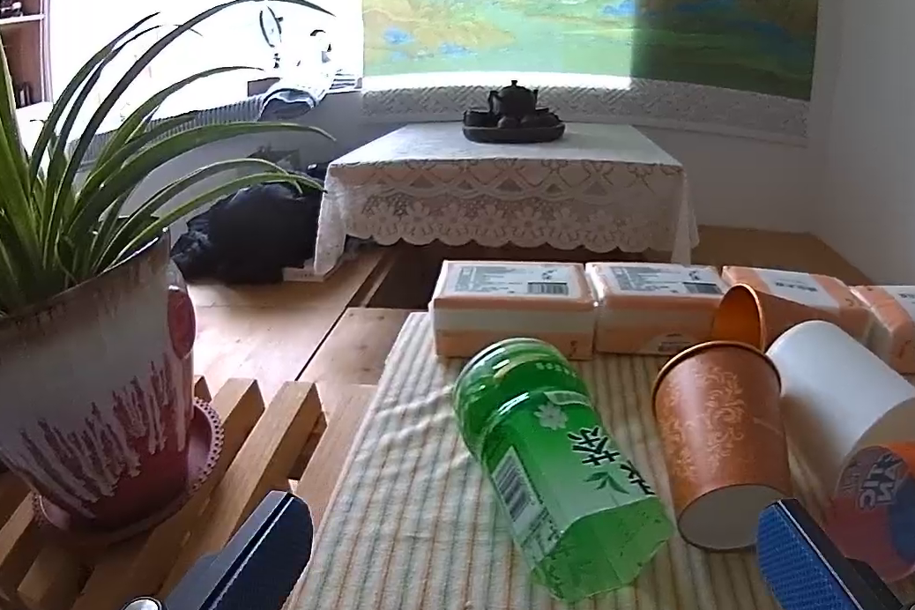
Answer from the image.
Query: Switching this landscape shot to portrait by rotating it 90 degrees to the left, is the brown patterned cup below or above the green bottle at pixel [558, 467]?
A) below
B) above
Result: B
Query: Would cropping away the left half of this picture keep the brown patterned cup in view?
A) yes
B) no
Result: A
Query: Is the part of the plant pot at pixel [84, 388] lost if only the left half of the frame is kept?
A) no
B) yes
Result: A
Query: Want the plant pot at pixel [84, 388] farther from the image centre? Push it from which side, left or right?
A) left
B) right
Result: B
